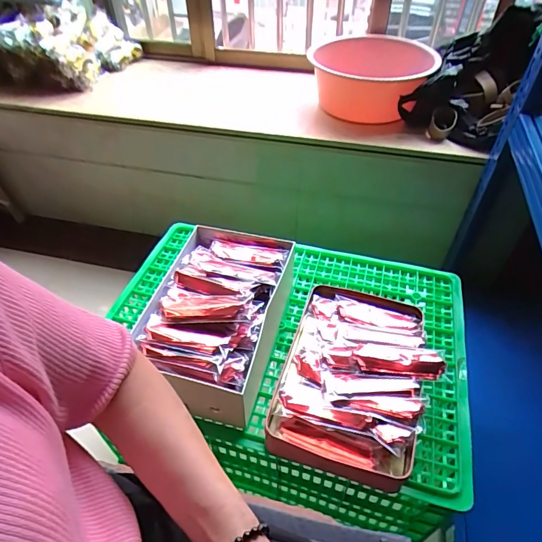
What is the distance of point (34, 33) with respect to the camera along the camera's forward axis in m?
1.321

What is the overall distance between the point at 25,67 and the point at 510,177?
1.527 meters

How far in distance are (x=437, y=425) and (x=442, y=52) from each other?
91.7cm

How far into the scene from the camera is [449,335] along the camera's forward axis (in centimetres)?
71.9

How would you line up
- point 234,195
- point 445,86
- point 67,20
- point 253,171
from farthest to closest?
1. point 67,20
2. point 234,195
3. point 253,171
4. point 445,86

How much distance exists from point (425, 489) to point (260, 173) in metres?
0.899

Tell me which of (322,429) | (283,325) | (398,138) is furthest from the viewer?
(398,138)

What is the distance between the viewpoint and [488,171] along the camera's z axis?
0.959 m

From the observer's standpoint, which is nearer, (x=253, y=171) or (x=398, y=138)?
(x=398, y=138)

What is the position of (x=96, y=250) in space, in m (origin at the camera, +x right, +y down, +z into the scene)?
(-0.695, -0.084, 1.578)

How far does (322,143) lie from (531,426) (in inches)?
33.93

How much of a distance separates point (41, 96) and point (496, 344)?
165.3cm

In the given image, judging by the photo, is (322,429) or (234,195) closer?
(322,429)

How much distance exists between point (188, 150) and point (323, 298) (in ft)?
2.490

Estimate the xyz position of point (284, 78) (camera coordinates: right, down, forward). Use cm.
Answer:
(4.8, -71.1, 145.4)

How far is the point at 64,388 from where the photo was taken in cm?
29.1

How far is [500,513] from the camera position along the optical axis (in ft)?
2.774

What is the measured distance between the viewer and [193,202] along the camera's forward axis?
138.9cm

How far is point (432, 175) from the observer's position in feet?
3.413

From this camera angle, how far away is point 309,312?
2.317 feet

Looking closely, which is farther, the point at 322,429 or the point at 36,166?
the point at 36,166

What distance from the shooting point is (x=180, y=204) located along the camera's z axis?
1.418 meters

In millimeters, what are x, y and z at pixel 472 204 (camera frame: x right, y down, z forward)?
(515, -170, 1009)
